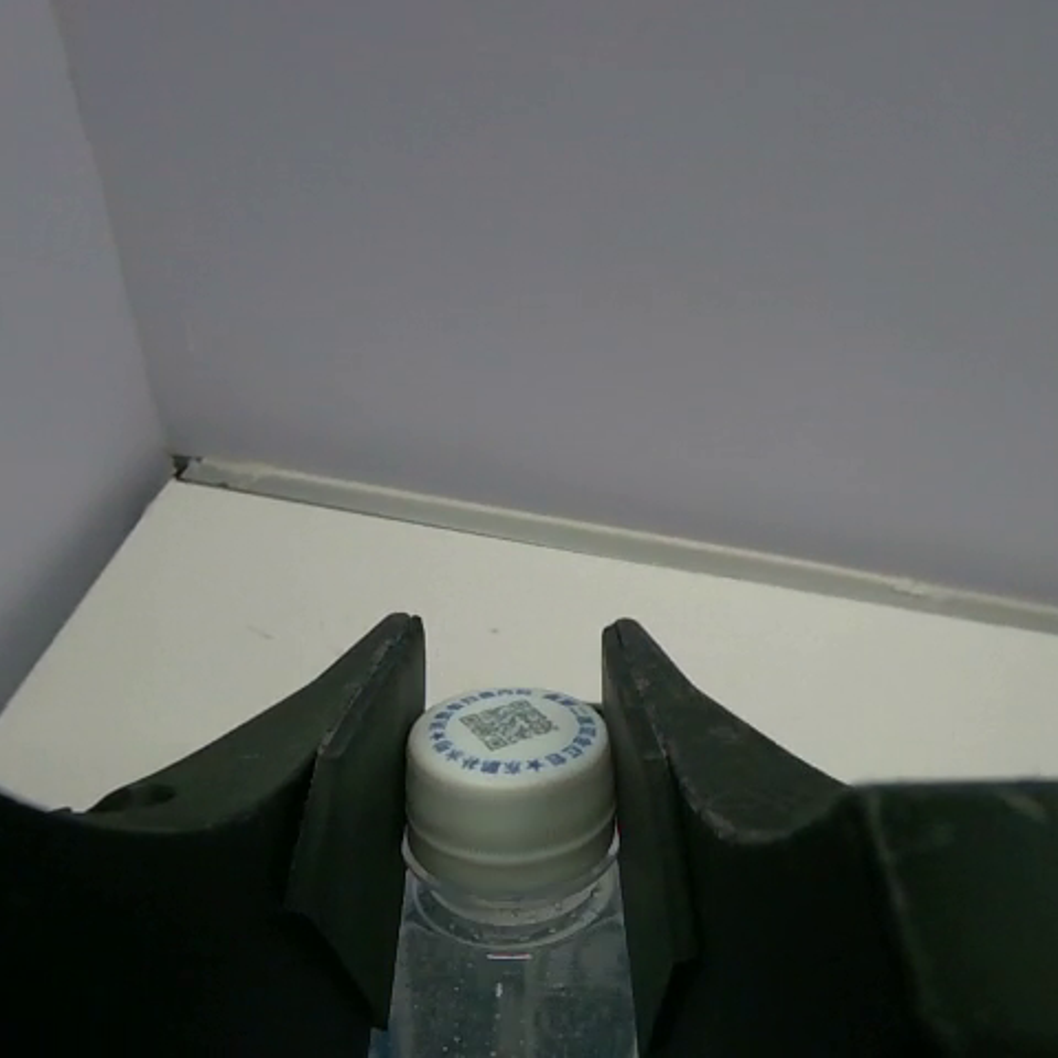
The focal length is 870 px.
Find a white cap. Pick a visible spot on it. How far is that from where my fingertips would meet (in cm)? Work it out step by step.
Where the fingertips would meet: at (519, 635), depth ≈ 14.9 cm
White cap: at (510, 783), depth ≈ 10.7 cm
Ahead = object depth − fingertip depth = 10.7 − 14.9 = -4.2 cm
Right of the fingertips ≈ 0.1 cm
Down from the fingertips ≈ 1.4 cm
Straight-line distance = √(ahead² + right² + down²) = √((-4.2)² + 0.1² + 1.4²) = 4.4 cm
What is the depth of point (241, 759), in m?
0.09
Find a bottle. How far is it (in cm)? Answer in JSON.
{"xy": [510, 968], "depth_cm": 13.0}
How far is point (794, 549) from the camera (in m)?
0.70
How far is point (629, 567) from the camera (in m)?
0.67
